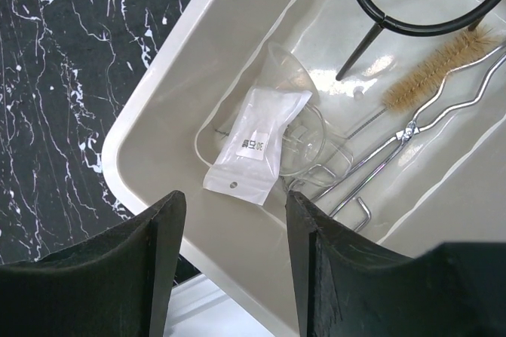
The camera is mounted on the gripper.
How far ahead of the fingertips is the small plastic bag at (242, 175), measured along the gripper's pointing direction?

Something like 59 mm.

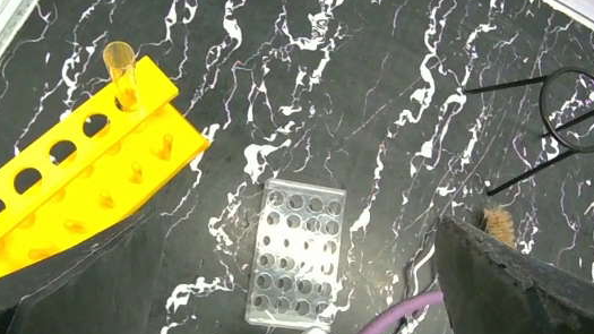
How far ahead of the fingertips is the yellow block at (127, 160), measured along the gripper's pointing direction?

Something like 209 mm.

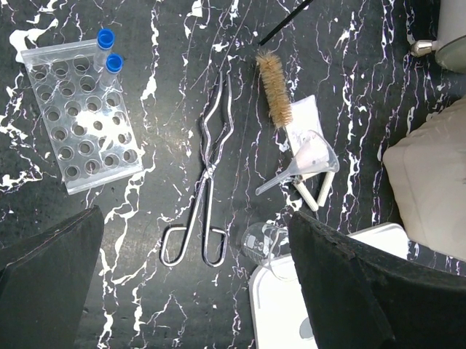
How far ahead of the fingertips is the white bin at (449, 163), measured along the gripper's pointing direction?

Something like 178 mm.

